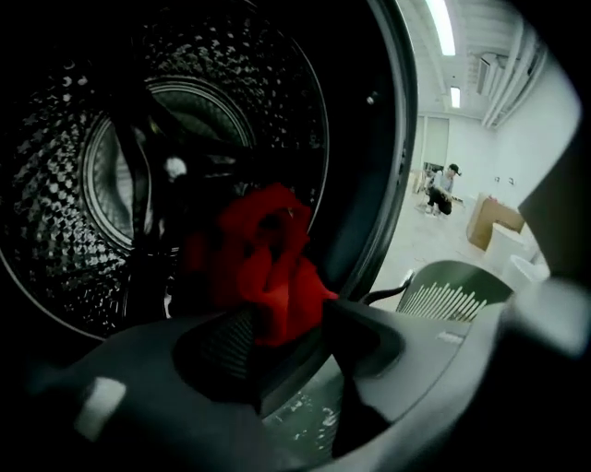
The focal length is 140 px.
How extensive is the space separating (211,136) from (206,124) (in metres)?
0.040

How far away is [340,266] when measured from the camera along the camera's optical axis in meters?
0.155

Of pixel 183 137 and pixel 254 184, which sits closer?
pixel 183 137

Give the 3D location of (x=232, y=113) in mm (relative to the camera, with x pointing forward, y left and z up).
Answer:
(340, 191, 381)

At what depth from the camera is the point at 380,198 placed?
0.131 metres

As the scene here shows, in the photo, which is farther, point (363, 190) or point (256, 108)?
point (256, 108)

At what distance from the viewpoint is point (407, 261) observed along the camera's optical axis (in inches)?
39.47

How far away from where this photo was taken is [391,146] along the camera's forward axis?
0.348 ft

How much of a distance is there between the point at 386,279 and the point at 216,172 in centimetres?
116.6

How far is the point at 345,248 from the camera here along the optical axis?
0.511 feet

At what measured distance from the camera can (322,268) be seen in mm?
167

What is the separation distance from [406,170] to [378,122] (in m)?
0.099

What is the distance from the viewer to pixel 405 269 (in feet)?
3.036

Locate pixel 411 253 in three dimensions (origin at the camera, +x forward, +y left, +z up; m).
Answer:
(1.079, -1.125, -0.195)

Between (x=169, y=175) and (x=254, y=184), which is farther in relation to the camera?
(x=254, y=184)

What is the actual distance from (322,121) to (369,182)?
0.325 ft

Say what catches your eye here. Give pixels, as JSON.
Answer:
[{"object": "cardboard box", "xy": [492, 218]}, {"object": "crouching person", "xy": [443, 189]}, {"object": "red garment", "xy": [263, 263]}]

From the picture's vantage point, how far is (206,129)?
309 millimetres
